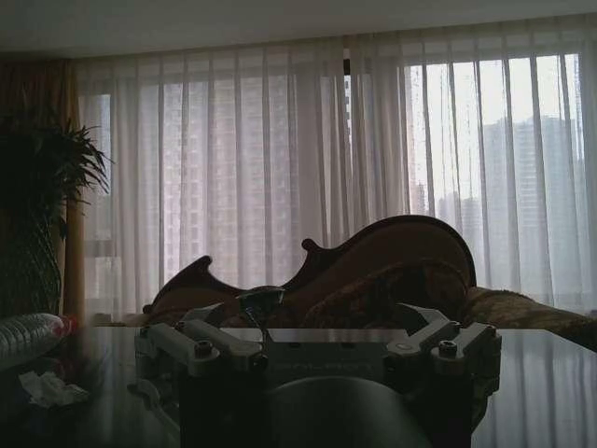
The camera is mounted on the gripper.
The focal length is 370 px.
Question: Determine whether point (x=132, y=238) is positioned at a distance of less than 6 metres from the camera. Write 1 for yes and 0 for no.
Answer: 1

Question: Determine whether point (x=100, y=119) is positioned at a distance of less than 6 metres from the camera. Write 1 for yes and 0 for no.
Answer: 1

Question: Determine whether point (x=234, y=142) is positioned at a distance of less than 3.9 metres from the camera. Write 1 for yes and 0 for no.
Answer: 1

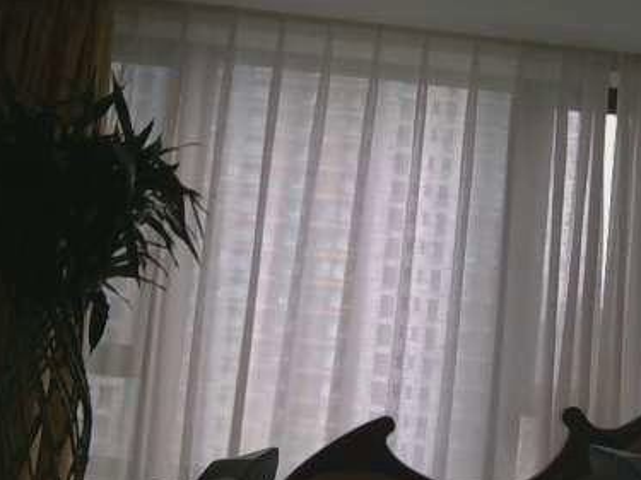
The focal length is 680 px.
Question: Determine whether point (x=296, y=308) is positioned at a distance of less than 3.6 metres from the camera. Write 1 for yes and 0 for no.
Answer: 1

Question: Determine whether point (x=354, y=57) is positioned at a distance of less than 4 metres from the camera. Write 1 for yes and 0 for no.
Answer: 1

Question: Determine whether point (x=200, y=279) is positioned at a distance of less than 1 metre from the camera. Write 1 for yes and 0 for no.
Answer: 0

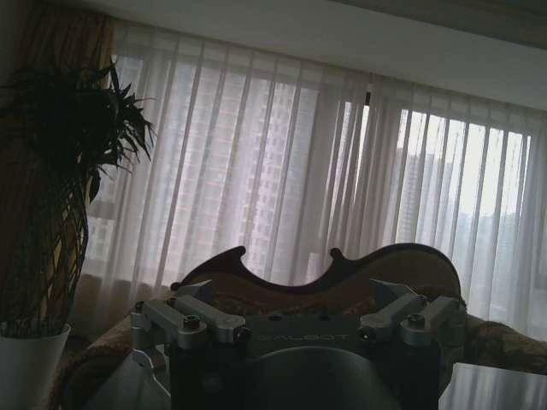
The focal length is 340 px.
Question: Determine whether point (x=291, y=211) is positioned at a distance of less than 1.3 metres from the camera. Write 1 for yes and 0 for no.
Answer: 0

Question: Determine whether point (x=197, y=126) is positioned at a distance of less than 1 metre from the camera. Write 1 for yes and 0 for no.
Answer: 0

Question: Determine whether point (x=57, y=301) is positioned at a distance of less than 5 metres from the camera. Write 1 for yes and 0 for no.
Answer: 1

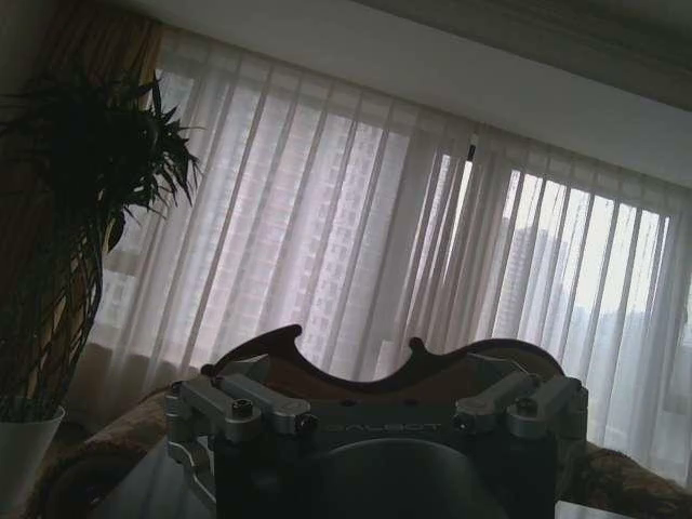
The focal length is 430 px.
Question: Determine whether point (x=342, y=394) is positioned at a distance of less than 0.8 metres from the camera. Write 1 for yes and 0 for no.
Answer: 0

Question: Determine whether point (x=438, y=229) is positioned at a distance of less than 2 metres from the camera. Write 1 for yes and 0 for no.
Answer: 0

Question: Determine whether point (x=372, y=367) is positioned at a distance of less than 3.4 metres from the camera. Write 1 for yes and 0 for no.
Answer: 1

